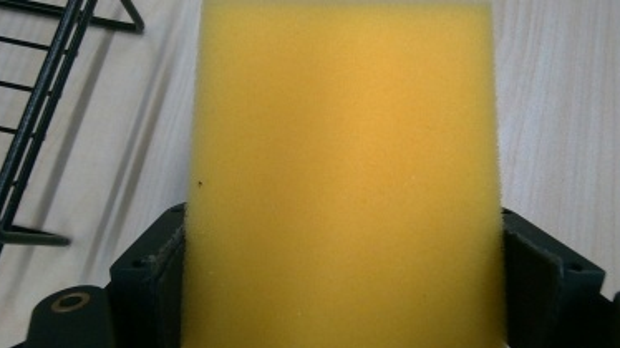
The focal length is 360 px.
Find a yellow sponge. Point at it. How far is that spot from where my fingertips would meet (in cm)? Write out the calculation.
Where the fingertips would meet: at (334, 222), depth ~ 11.4 cm
Yellow sponge: at (343, 302), depth ~ 7.2 cm
Ahead = object depth - fingertip depth = 7.2 - 11.4 = -4.2 cm
Right of the fingertips ~ -0.1 cm
Down from the fingertips ~ 1.3 cm
Distance = sqrt(ahead**2 + right**2 + down**2) = sqrt((-4.2)**2 + (-0.1)**2 + 1.3**2) = 4.4 cm
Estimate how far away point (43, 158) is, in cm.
16.3
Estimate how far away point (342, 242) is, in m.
0.073
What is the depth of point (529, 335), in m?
0.074
